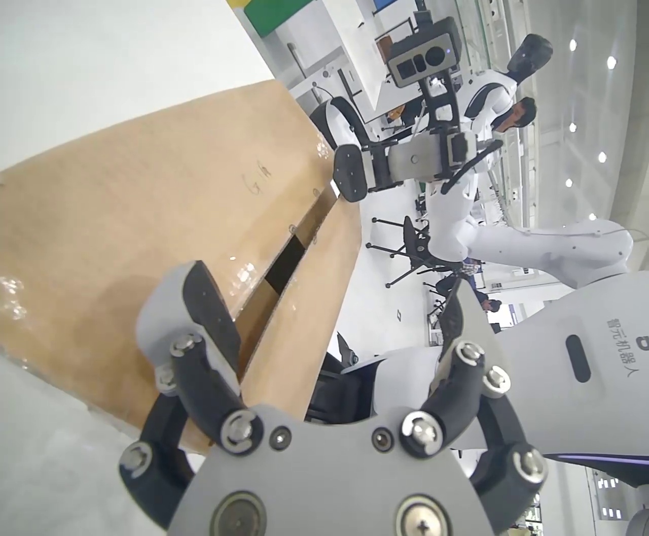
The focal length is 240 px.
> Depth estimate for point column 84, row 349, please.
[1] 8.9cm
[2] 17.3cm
[1] 8.9cm
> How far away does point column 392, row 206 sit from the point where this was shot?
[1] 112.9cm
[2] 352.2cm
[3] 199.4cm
[2] 352.2cm
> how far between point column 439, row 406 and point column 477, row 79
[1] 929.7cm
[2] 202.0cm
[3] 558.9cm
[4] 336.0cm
[2] 202.0cm
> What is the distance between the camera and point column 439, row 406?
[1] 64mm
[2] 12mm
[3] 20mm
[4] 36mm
[1] 64mm
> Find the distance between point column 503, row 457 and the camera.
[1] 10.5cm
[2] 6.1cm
[2] 6.1cm
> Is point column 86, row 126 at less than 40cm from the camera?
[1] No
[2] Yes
[2] Yes
